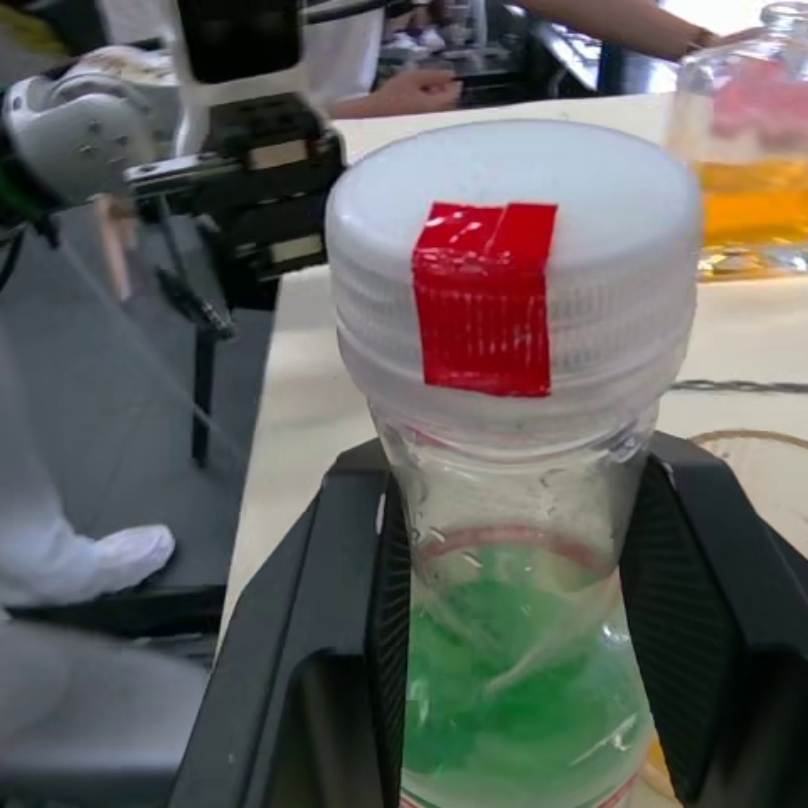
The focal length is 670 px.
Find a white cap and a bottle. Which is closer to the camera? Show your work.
White cap: at (621, 278), depth: about 5.7 cm
Bottle: at (771, 110), depth: about 34.7 cm
Comparison: 5.7 < 34.7
Answer: white cap
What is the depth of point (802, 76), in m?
0.345
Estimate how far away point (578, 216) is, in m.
0.061
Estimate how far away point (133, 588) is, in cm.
114.5
